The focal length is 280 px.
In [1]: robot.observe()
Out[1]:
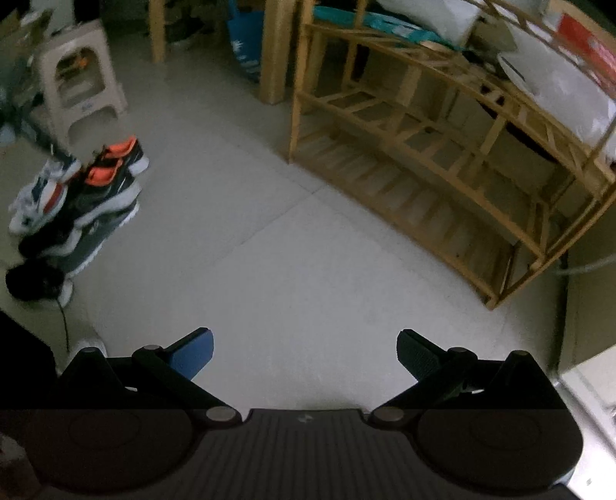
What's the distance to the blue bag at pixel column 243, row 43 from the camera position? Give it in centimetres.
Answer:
95.8 cm.
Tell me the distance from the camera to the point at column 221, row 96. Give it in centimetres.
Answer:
102.6 cm.
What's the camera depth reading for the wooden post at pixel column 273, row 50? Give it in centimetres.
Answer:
82.0 cm.
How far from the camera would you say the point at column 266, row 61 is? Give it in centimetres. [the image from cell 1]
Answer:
86.9 cm.
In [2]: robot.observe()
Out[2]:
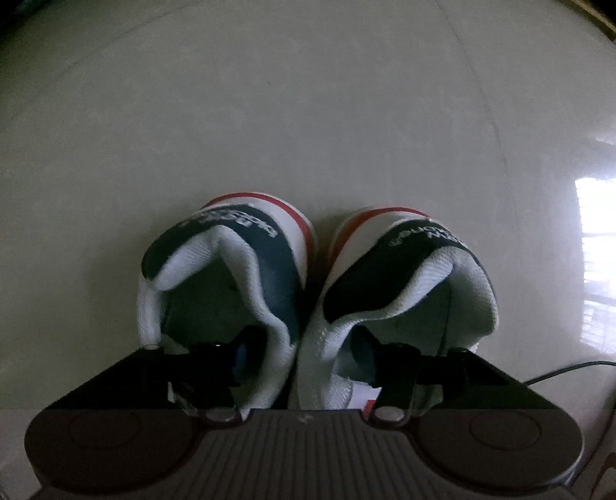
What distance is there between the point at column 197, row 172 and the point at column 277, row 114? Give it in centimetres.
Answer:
7.1 cm.
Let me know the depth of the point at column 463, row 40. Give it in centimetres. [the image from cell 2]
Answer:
17.5 cm.
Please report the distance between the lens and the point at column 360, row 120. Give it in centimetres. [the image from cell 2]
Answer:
18.5 cm.
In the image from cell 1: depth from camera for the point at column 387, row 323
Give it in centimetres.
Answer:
56.3 cm.
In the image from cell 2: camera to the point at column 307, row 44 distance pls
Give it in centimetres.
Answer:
18.4 cm.
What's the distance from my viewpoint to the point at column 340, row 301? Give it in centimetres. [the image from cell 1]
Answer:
57.8 cm.
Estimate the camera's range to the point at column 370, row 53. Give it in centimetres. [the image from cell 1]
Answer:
100.3 cm.
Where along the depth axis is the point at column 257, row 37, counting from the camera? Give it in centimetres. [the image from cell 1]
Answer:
93.7 cm.
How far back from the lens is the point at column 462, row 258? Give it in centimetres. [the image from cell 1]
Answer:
65.5 cm.
